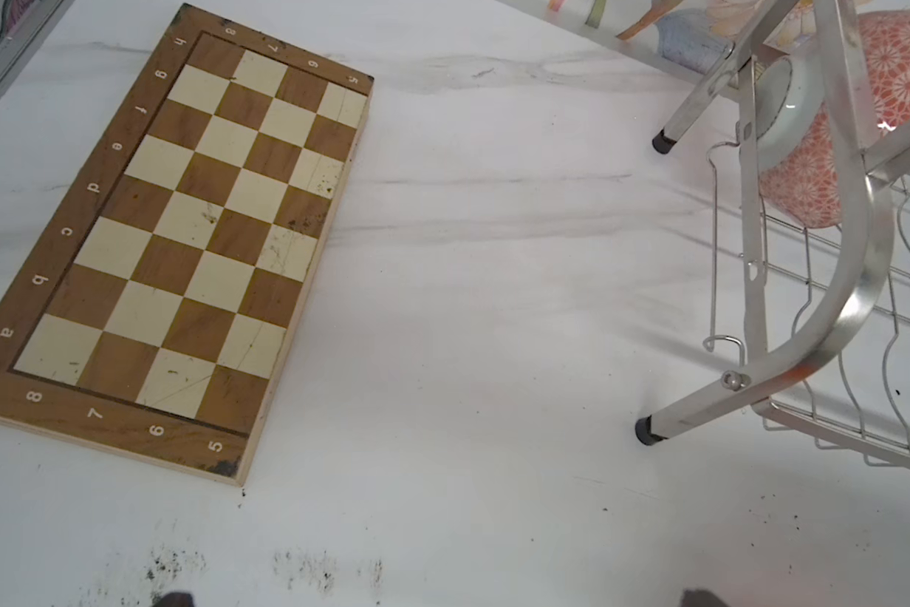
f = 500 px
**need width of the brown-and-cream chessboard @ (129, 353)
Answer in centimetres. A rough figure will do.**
The brown-and-cream chessboard @ (129, 353): about 12 centimetres.

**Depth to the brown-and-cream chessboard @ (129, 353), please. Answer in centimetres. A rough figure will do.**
23 centimetres from the camera.

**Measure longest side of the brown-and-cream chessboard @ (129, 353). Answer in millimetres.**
Best guess, 237 millimetres.

